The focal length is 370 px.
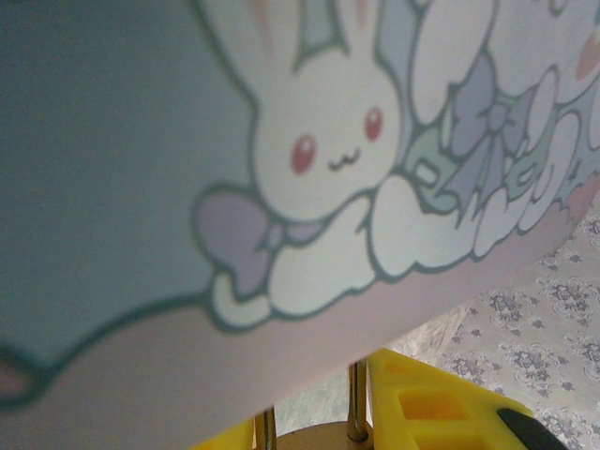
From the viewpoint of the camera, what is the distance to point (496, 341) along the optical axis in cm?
55.5

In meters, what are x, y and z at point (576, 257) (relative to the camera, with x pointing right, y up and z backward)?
(0.410, -0.048, -0.550)

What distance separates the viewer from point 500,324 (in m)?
0.561

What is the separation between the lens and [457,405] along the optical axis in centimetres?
6.0

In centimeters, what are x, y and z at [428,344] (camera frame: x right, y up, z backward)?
(14.2, -13.6, -41.9)

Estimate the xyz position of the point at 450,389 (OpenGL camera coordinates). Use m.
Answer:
(0.026, -0.029, -0.066)

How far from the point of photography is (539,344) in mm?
529

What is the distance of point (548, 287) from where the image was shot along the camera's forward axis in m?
0.551

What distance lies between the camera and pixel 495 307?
22.55 inches

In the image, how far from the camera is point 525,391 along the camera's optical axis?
516 millimetres

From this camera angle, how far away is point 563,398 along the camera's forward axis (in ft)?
1.624

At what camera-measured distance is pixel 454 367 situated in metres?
0.567

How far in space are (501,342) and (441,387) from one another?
0.575m
